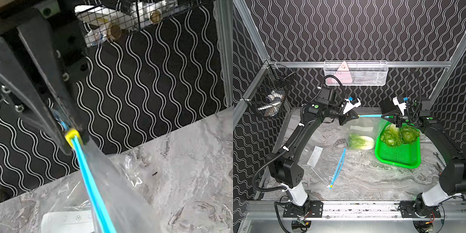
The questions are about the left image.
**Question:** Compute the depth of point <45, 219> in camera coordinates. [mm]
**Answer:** I'd say 569 mm.

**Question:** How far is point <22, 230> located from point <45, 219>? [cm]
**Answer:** 13.0 cm or so.

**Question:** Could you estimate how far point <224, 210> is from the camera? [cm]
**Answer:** Around 51.1 cm.

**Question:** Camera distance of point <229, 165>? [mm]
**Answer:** Roughly 612 mm from the viewpoint.

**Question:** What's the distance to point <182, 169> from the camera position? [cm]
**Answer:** It's about 65.3 cm away.

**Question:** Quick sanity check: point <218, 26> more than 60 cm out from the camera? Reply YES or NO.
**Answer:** YES

